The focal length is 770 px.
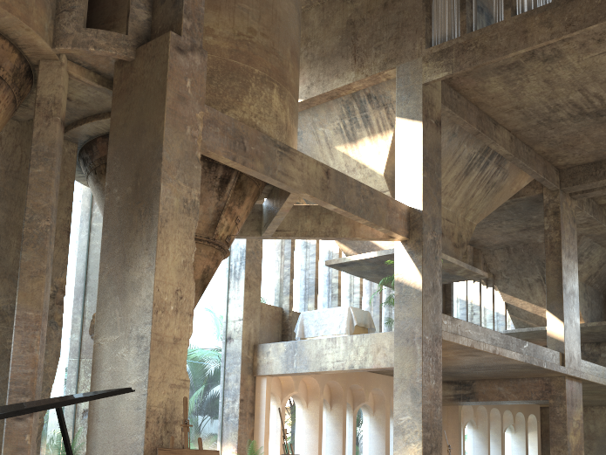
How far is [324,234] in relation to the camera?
48.7ft

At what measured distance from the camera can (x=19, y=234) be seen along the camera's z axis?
443 inches

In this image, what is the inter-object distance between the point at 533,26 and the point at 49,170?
9.12m

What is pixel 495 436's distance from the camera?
1005 inches

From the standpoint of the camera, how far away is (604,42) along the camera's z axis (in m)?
15.2

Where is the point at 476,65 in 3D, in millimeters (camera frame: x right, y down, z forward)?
(3191, -2940, 14929)

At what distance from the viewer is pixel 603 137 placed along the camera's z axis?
1926 cm

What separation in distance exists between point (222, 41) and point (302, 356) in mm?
7116

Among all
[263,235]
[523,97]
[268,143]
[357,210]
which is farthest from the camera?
[523,97]

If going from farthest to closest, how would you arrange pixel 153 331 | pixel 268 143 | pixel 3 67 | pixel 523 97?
pixel 523 97
pixel 268 143
pixel 3 67
pixel 153 331

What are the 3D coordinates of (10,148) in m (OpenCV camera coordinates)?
(-4.37, -1.18, 11.42)

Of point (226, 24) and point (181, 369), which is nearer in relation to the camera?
point (181, 369)

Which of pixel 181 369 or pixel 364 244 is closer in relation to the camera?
pixel 181 369

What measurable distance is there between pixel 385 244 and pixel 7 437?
1132cm

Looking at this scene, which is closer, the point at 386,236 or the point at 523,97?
the point at 386,236

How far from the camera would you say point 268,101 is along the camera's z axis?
12.3 metres

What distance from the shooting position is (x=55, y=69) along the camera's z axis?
9.87 m

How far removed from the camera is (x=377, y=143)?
17.4 metres

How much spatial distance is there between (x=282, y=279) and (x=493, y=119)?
20.0 feet

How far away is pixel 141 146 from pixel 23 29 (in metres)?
1.91

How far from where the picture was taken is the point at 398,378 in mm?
14184

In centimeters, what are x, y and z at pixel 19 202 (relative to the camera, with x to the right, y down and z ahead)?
(-424, -38, 1137)

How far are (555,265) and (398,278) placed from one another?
751 centimetres
